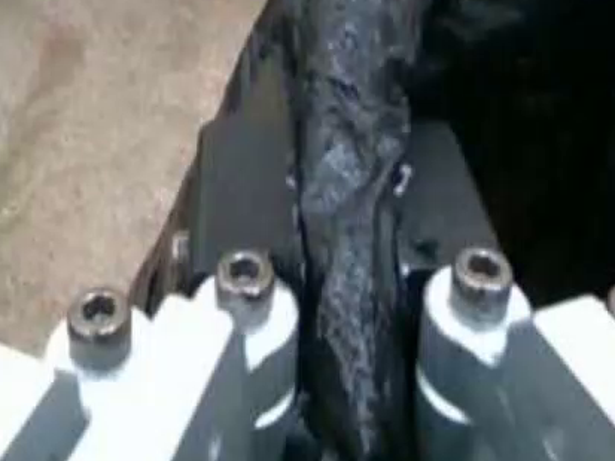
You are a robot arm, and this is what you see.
### How far is the spot at x=146, y=457 from me, looking through this camera? A rough figure will do.
69 mm

### How far from the camera would you say the spot at x=256, y=298 is? A rough figure will do.
88 mm

### The spot at x=256, y=298 to the spot at x=125, y=185, how far? A rough figure will do.
632 mm

